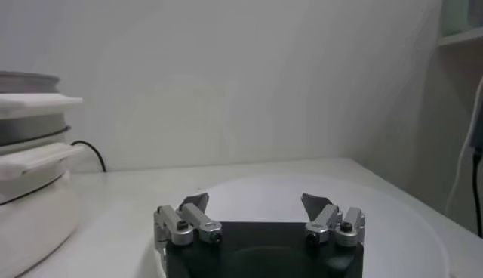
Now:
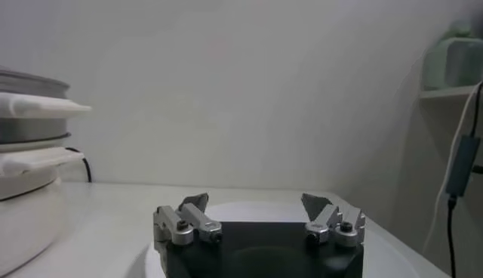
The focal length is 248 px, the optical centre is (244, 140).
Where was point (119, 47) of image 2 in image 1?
[110, 31]
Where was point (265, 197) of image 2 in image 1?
[277, 169]
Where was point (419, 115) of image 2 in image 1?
[438, 64]
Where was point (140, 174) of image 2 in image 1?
[151, 159]
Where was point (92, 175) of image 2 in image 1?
[105, 164]
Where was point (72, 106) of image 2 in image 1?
[60, 99]
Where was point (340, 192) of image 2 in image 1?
[355, 155]
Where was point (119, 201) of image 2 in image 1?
[133, 187]
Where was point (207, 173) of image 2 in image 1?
[217, 151]
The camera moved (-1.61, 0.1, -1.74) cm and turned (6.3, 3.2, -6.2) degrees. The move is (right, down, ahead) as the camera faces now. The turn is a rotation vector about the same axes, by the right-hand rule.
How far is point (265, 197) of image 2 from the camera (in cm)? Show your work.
Same point in image 1: (277, 169)
Lens distortion: small
Without the rotation = (277, 169) rotated by (-6.3, -3.2, 6.2) degrees = (259, 200)
Shift in x = 259 - 265 = -6 px, too small to triangulate
Depth by eye ≈ 59.4 cm
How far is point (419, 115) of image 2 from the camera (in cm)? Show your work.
Same point in image 1: (438, 64)
Lens distortion: small
Without the rotation = (438, 64) rotated by (-6.3, -3.2, 6.2) degrees = (418, 114)
Shift in x = 418 - 419 = -1 px, too small to triangulate
Depth by eye ≈ 67.9 cm
